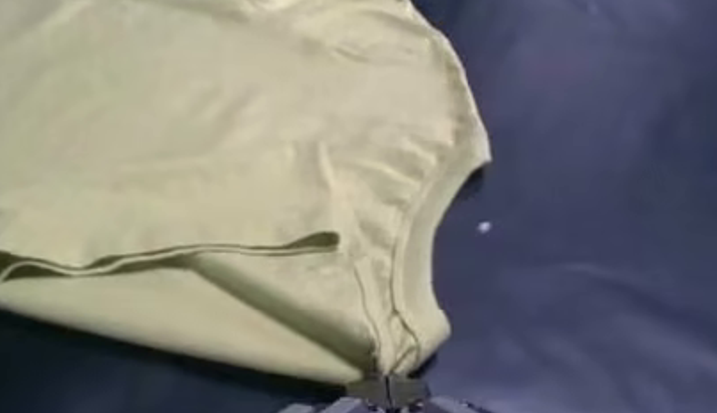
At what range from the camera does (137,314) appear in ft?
0.859

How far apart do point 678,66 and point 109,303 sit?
40.6cm

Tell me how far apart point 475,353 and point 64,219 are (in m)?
0.215

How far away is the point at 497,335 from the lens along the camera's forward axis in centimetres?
26.5

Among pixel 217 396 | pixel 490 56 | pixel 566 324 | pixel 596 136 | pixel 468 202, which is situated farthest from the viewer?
pixel 490 56

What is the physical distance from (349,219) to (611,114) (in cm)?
20.1

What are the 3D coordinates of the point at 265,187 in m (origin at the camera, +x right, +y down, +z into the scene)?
(-0.050, -0.010, 0.318)

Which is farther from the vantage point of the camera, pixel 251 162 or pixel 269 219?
pixel 251 162

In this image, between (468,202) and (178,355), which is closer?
(178,355)

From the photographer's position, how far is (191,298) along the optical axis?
0.269 metres

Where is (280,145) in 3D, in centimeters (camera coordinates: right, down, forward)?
(-4.6, -3.5, 34.7)

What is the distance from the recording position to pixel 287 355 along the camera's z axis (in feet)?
0.826

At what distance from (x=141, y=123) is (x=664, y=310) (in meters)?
0.311

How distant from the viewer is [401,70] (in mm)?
408

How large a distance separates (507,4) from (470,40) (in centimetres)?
6.9

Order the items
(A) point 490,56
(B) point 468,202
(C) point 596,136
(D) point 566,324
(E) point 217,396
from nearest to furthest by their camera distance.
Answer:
1. (E) point 217,396
2. (D) point 566,324
3. (B) point 468,202
4. (C) point 596,136
5. (A) point 490,56

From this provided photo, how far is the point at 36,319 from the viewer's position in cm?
26.7

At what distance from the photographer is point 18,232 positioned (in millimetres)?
289

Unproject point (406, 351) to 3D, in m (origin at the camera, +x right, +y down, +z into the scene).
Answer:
(0.021, 0.064, 0.257)

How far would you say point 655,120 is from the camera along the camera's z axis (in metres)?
0.382

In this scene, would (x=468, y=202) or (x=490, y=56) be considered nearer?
(x=468, y=202)

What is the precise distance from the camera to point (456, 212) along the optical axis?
321mm

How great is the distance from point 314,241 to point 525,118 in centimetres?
17.7
